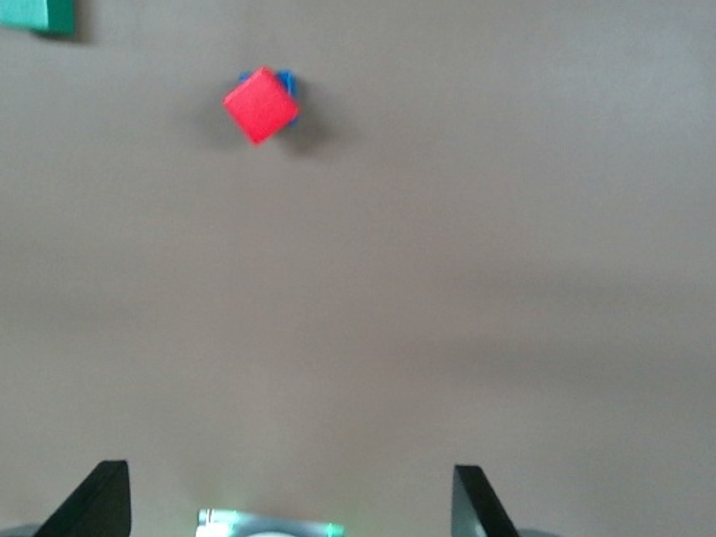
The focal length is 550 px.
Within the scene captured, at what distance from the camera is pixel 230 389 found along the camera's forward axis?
662 mm

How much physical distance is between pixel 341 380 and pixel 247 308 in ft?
0.464

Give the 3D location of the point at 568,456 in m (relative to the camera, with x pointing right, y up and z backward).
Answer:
(0.264, -0.237, -0.695)

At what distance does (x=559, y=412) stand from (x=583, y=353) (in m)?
0.082

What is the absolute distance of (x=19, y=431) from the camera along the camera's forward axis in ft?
2.209

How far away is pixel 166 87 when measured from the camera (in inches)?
22.28

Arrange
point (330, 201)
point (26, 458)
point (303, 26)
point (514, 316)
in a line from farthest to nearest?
point (26, 458), point (514, 316), point (330, 201), point (303, 26)

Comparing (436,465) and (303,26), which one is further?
(436,465)

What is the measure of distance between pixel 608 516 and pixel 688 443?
137 mm

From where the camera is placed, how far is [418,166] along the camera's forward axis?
593mm

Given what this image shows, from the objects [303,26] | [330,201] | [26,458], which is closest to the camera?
[303,26]

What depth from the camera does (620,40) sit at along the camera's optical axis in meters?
0.563

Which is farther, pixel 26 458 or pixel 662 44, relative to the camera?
pixel 26 458

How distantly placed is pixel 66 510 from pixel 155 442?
0.617m

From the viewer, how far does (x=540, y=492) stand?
2.326ft

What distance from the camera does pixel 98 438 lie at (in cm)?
67.8

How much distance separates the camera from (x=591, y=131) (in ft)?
1.926

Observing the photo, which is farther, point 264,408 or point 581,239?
point 264,408

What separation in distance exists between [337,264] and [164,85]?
0.264m

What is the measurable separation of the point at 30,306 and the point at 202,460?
0.927 feet

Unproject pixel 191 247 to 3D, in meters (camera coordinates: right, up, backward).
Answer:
(-0.188, 0.023, -0.613)

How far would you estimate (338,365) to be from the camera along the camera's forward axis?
2.151 feet

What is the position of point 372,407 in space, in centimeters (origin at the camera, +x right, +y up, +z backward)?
(1.8, -17.0, -67.2)
